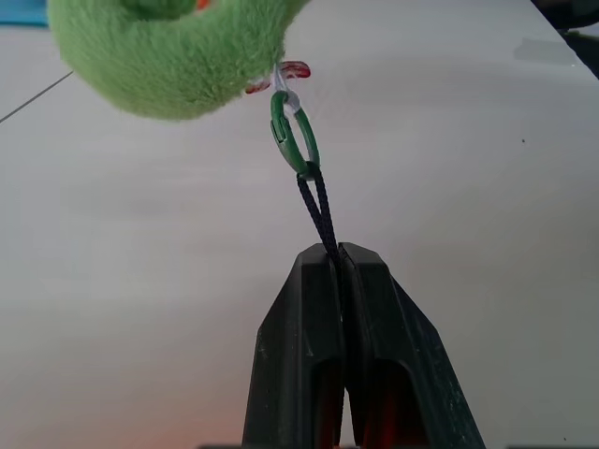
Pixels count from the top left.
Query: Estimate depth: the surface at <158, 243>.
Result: 15.0 cm.
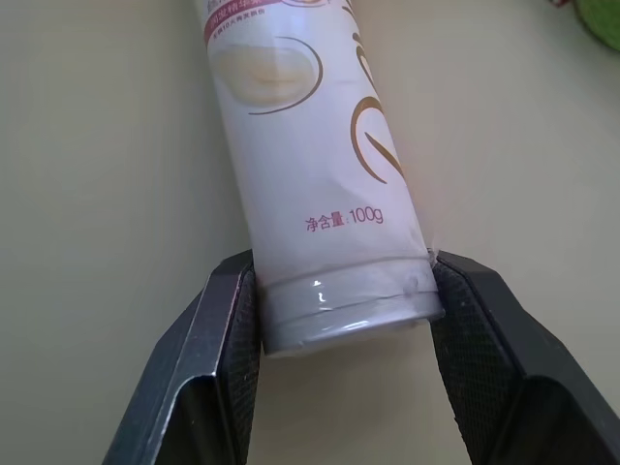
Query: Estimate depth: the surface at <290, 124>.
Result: 8.7 cm.
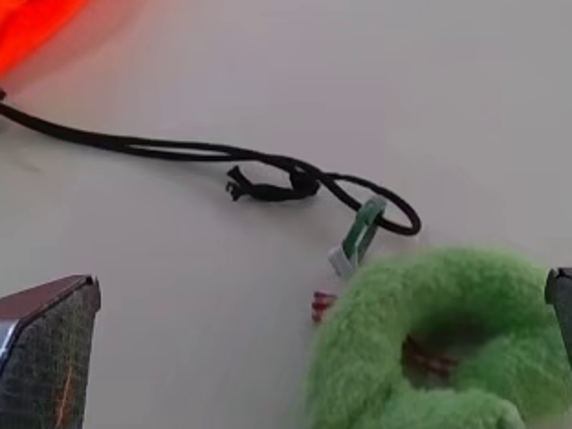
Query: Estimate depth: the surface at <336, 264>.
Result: 18.9 cm.
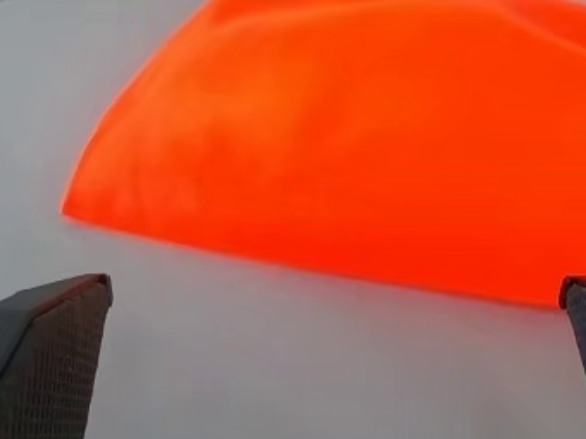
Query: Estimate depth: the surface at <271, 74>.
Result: 18.2 cm.
